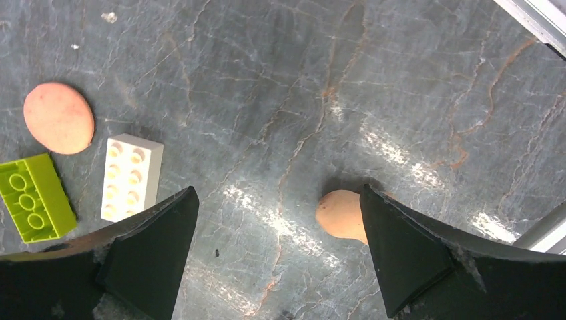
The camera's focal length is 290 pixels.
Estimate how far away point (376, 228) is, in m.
0.13
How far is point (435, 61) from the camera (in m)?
0.18
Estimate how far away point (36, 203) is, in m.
0.21
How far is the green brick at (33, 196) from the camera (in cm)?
22.0
